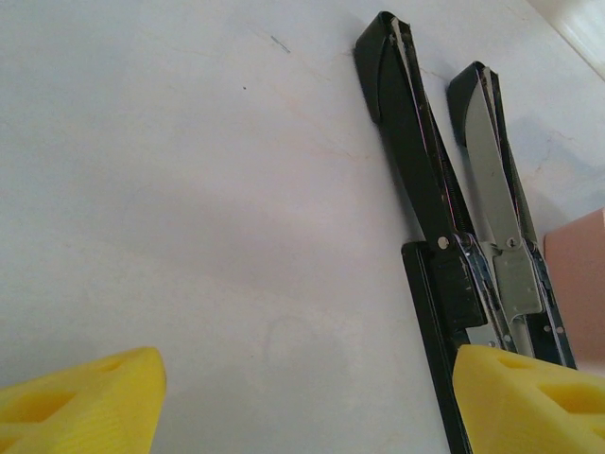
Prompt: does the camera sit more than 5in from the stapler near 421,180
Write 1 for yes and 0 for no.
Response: 1

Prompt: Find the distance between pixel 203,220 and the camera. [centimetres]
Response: 14.1cm

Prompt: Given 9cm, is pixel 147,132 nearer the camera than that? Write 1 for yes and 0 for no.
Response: 0

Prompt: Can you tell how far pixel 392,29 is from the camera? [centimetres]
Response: 21.2cm

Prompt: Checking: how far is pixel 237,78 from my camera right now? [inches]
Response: 6.8in

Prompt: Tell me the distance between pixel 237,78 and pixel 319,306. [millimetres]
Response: 111mm

